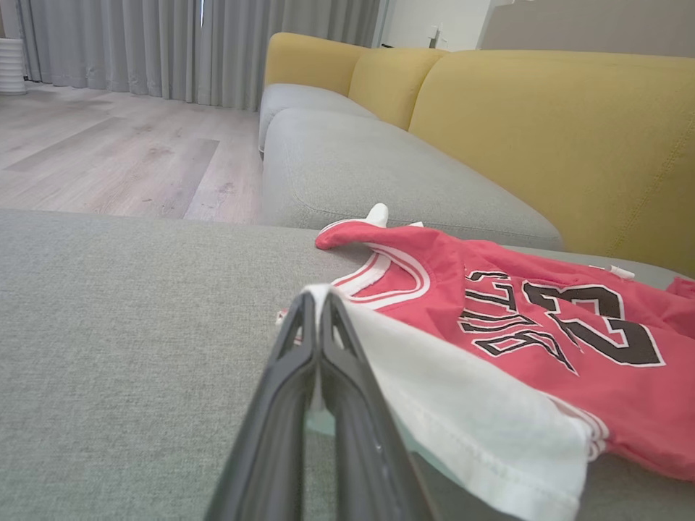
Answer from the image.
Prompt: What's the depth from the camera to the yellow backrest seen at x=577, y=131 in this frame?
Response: About 0.786 metres.

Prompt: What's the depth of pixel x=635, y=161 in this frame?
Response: About 0.667 metres.

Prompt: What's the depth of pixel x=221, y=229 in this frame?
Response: About 0.360 metres.

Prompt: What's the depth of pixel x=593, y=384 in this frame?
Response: About 0.229 metres.

